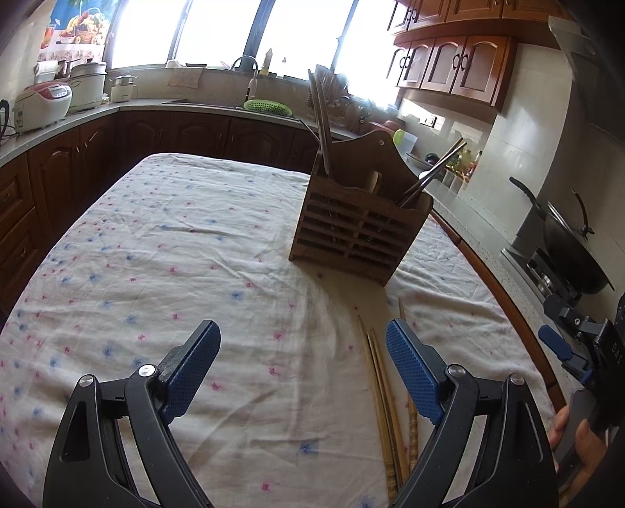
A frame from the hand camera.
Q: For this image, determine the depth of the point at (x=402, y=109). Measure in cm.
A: Around 166.5 centimeters.
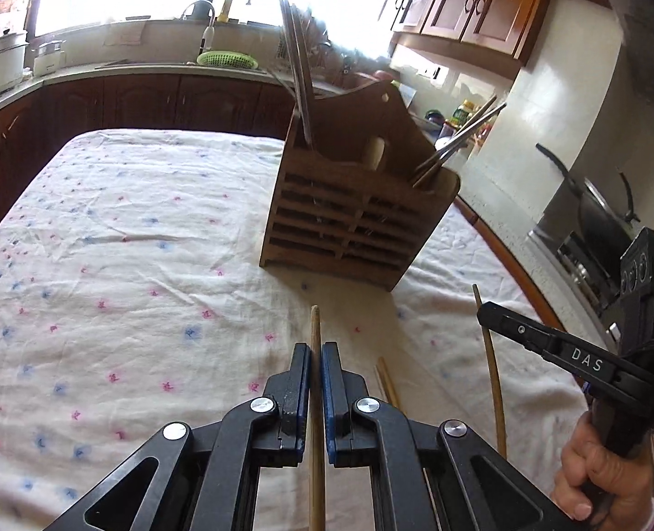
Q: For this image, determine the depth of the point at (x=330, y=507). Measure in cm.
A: Around 12.4 centimeters.
